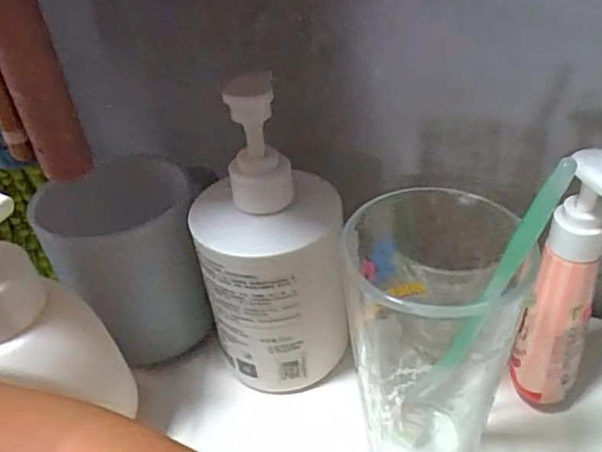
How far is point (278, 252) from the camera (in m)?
0.268
